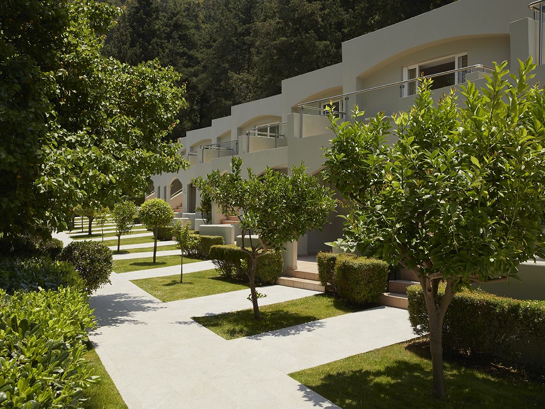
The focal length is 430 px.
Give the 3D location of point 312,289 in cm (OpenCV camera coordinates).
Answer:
(116, 249, 1244)

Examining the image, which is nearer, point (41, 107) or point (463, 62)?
point (41, 107)

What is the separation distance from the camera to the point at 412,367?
6.54 meters

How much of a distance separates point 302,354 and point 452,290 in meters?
2.95

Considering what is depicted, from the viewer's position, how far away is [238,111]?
28949 millimetres

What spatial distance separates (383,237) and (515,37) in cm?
905

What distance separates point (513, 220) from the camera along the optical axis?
4113 mm

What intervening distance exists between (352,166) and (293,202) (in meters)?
3.03

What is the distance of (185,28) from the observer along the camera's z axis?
191 feet

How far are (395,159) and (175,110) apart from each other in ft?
24.8

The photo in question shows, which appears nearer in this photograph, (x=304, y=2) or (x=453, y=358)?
(x=453, y=358)

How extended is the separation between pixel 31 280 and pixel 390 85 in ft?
35.2

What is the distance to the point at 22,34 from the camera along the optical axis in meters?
6.86

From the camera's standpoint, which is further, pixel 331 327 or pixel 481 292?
pixel 331 327

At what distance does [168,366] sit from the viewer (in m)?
6.58

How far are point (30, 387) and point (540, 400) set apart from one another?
18.9 ft

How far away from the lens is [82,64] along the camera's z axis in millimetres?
8095

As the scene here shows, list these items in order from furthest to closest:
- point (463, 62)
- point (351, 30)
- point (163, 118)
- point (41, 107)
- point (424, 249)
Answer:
point (351, 30)
point (463, 62)
point (163, 118)
point (41, 107)
point (424, 249)

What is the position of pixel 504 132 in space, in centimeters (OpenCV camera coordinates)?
(232, -73, 427)

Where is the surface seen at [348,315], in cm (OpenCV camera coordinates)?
(171, 251, 960)

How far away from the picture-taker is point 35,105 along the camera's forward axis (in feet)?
19.9

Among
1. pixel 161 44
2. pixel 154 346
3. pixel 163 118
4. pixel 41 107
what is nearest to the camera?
pixel 41 107

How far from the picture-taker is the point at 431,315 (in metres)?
5.51
